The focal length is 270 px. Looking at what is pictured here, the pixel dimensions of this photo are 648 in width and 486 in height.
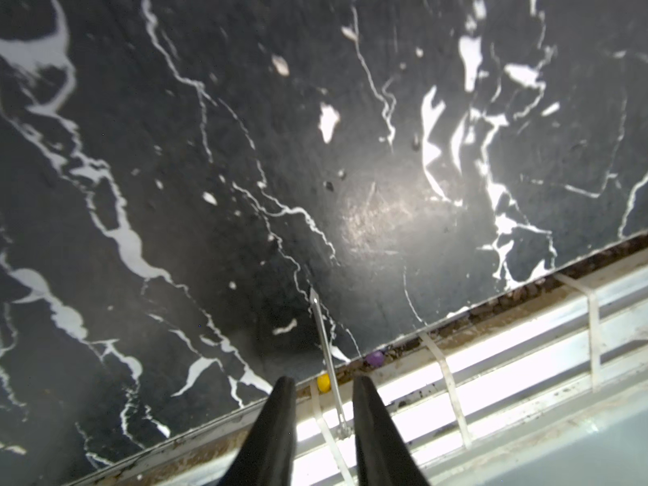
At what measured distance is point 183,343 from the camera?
103 millimetres

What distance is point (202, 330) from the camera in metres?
0.103

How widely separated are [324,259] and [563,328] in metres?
0.123

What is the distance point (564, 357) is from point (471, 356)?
0.051m

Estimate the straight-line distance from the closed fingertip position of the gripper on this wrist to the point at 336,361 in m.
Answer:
0.021

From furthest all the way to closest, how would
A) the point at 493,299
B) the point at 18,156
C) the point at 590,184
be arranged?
the point at 493,299
the point at 590,184
the point at 18,156

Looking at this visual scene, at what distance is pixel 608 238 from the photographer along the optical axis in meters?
0.114

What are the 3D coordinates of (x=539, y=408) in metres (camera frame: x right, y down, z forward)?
(0.113, 0.081, 0.142)

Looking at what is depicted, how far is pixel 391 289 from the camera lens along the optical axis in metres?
0.108

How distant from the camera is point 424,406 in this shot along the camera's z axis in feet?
0.434

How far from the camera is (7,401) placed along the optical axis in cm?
10.2

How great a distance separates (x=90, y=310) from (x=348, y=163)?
10.0cm

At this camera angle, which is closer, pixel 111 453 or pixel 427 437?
pixel 111 453

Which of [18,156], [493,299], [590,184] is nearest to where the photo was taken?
[18,156]

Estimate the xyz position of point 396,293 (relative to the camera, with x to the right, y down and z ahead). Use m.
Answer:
(0.029, 0.019, 0.109)

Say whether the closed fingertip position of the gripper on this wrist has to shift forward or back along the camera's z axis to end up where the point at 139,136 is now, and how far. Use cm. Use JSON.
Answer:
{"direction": "back", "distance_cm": 1.7}

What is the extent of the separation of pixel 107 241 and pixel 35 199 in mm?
21

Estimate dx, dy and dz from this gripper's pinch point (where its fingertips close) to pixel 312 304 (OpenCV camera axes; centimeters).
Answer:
(-0.6, -2.7, 0.9)

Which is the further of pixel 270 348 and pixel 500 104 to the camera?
pixel 270 348

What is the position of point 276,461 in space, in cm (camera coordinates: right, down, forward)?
(-1.0, 4.6, 6.2)

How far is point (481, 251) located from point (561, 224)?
0.115ft

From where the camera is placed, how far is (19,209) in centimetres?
8.1

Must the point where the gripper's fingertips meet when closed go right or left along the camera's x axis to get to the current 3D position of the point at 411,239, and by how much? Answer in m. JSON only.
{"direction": "right", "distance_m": 0.031}

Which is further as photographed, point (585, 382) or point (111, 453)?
point (585, 382)

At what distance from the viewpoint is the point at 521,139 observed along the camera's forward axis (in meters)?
0.094

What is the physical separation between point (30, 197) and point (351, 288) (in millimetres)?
104

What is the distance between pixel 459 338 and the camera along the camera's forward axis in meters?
0.125
